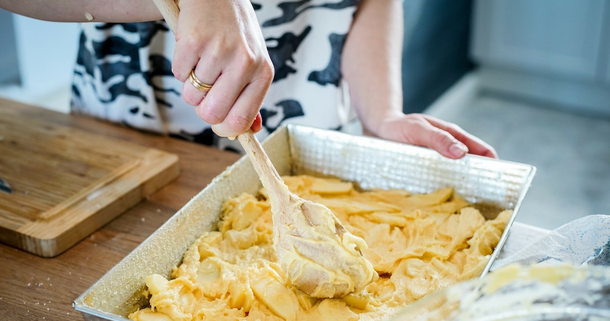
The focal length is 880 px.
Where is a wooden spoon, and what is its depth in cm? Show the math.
Location: (309, 237)
Edges: (237, 137), (350, 292)
Apparent size = sqrt((350 - 237)^2 + (292 - 137)^2) = 192 px
True size ≈ 19.0 cm
Distance from the camera = focal length * true size / apparent size = 880 * 19.0 / 192 = 87.1 cm
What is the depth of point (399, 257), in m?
0.931
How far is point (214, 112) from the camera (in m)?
0.832
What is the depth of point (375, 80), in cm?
116.1
